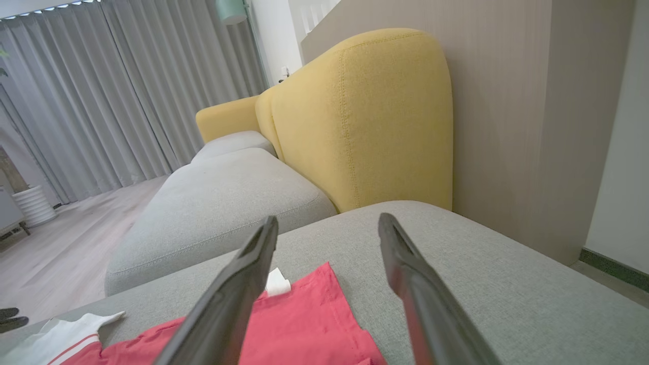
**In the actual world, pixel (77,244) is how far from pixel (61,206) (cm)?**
201.8 centimetres

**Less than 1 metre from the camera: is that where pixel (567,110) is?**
Yes

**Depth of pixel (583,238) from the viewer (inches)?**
24.8 inches

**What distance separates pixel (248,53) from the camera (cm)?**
312.8 centimetres

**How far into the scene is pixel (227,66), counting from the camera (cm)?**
309.9 centimetres

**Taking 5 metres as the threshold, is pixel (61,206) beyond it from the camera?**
No

